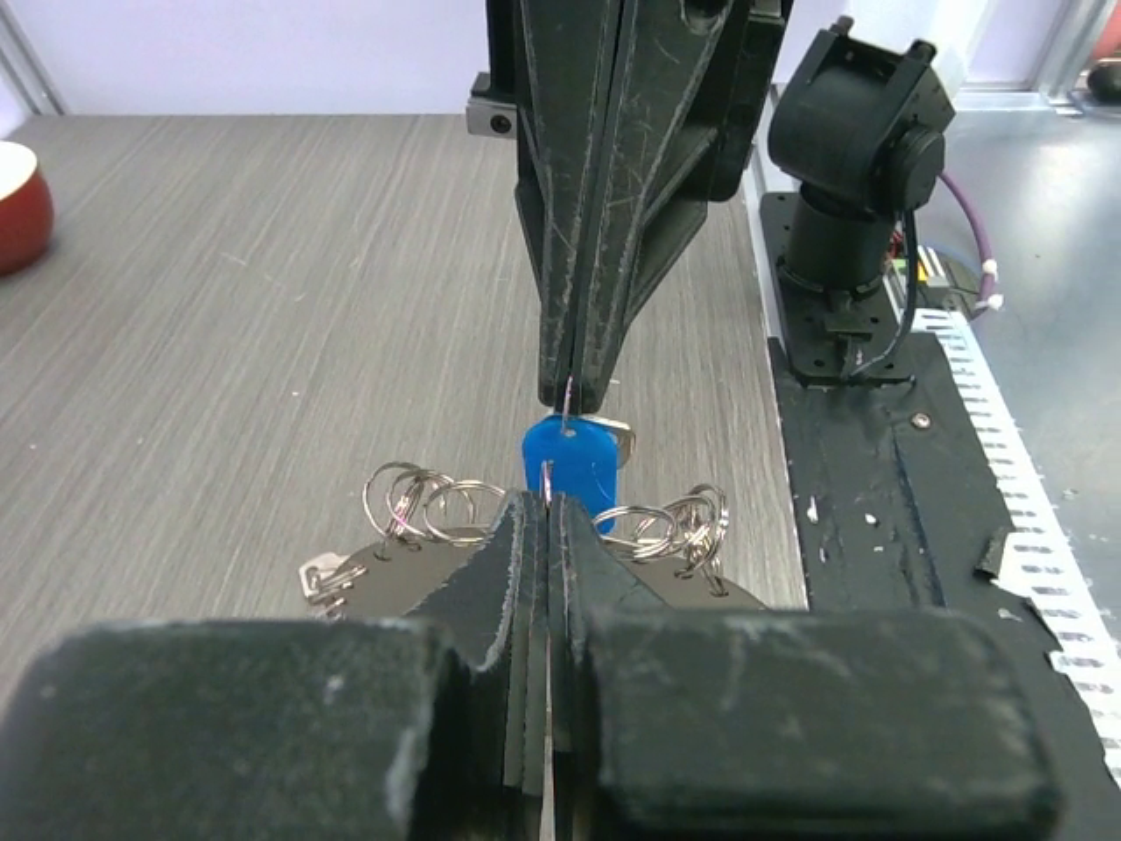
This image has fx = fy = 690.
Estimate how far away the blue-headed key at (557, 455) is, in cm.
15.3
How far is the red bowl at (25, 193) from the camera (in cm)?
50.7
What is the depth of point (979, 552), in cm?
32.4
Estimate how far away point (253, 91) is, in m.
0.68
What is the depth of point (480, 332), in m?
0.45
